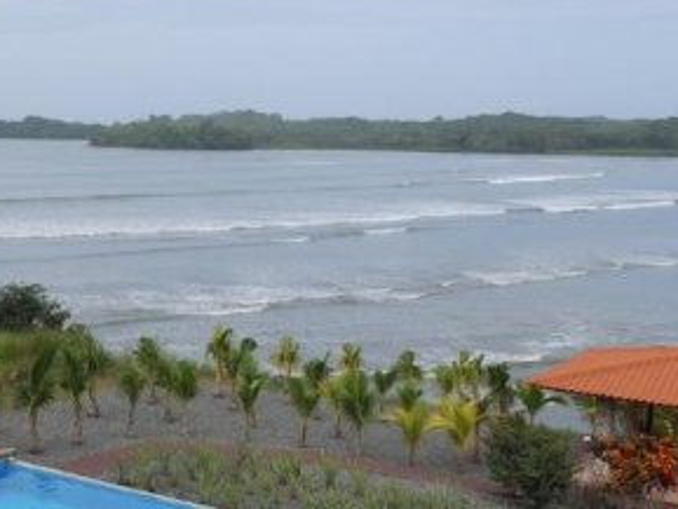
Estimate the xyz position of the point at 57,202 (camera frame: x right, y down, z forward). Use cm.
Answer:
(-1897, -343, 6861)

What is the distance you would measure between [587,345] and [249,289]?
13.5m

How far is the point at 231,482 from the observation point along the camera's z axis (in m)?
13.2

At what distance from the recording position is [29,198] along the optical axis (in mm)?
71309

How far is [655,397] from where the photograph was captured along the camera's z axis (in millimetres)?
13561

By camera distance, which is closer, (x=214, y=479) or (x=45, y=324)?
(x=214, y=479)

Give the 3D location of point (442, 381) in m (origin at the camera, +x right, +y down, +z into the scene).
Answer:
(1.59, 2.03, 17.52)

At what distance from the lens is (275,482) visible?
528 inches

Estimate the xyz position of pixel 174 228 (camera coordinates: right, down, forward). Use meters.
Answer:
(-9.13, -1.41, 57.31)

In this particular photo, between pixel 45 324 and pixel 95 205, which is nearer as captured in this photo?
pixel 45 324

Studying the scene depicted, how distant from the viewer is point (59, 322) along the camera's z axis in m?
24.9

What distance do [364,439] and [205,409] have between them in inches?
123

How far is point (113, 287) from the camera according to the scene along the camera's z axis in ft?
126

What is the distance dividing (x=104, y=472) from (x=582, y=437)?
23.1 feet

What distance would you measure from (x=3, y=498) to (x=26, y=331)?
10.8 meters

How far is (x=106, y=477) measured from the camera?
13.5m

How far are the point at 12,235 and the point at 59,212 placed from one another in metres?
12.0

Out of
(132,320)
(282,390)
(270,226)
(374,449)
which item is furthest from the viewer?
(270,226)

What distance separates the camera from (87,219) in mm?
60306

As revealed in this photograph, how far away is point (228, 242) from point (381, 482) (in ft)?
129

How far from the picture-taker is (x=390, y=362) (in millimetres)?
26750

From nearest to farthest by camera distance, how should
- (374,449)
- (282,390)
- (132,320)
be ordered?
1. (374,449)
2. (282,390)
3. (132,320)

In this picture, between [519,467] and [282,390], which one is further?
[282,390]
